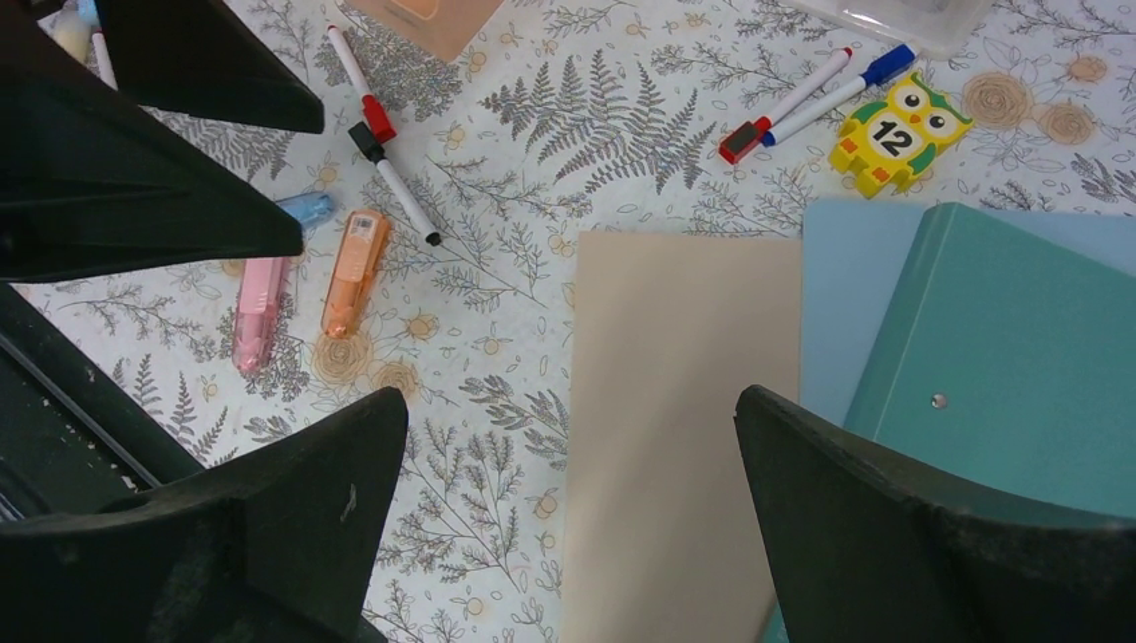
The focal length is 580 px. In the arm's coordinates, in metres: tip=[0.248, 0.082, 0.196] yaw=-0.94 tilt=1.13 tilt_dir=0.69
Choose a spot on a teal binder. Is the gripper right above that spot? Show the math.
Teal binder: at (996, 394)
Going straight down, the gripper lands at: (616, 440)
Offset right in the picture ≈ 0.195 m
Offset up in the picture ≈ 0.020 m
Picture right, in the arm's axes = (cos(yaw), sin(yaw)) = (cos(-0.94), sin(-0.94)) = (0.590, -0.808)
Picture up, in the arm's axes = (-sin(yaw), cos(yaw)) = (0.808, 0.590)
Move = offset right × picture right + offset up × picture up = 0.195 × (0.590, -0.808) + 0.020 × (0.808, 0.590) = (0.131, -0.146) m
Goal = tip + move = (0.248, 0.082) + (0.131, -0.146) = (0.379, -0.064) m
Length of the move = √(0.131² + (-0.146)²) = 0.196 m
Lined up (within 0.02 m)? 0.196 ≥ 0.02, so no
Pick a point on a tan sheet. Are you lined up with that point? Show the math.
Tan sheet: at (687, 300)
Going straight down, the gripper lands at: (616, 440)
Offset right in the picture ≈ 0.043 m
Offset up in the picture ≈ 0.079 m
Picture right, in the arm's axes = (cos(yaw), sin(yaw)) = (cos(-0.94), sin(-0.94)) = (0.590, -0.808)
Picture up, in the arm's axes = (-sin(yaw), cos(yaw)) = (0.808, 0.590)
Move = offset right × picture right + offset up × picture up = 0.043 × (0.590, -0.808) + 0.079 × (0.808, 0.590) = (0.089, 0.012) m
Goal = tip + move = (0.248, 0.082) + (0.089, 0.012) = (0.337, 0.094) m
Length of the move = √(0.089² + 0.012²) = 0.090 m
Lined up (within 0.02 m)? 0.090 ≥ 0.02, so no
